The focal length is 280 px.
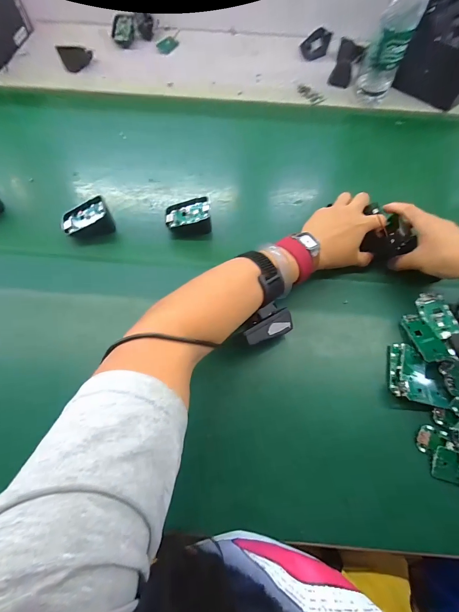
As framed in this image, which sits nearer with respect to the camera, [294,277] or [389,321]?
[294,277]

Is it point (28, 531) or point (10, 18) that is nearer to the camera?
point (28, 531)

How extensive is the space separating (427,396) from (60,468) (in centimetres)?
35.6

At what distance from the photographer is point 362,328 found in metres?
0.366

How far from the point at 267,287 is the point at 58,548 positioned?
0.774 ft

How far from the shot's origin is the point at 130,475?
14.7cm

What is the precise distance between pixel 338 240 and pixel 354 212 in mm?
54

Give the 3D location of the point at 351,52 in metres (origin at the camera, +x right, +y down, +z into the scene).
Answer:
(0.265, -0.548, 0.615)

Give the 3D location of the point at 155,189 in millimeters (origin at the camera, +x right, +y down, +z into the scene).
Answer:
(-123, -193, 469)

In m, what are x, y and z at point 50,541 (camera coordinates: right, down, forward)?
(-0.074, 0.097, 0.117)

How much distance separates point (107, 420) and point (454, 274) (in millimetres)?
370

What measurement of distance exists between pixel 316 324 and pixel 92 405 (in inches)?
11.38

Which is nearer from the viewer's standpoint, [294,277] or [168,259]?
[294,277]

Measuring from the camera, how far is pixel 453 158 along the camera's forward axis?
798 mm

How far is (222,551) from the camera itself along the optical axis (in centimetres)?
21.1

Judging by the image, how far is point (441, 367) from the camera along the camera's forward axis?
0.342 m

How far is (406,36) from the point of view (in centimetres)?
46.6

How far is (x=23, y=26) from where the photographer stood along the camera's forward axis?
2.159ft

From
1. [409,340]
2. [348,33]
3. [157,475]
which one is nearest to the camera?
[157,475]

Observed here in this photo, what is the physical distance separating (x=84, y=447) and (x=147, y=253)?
0.330m

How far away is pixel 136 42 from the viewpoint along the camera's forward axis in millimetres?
659

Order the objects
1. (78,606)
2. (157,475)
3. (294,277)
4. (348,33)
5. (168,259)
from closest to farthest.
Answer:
(78,606) < (157,475) < (294,277) < (168,259) < (348,33)

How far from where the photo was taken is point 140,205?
17.72 inches
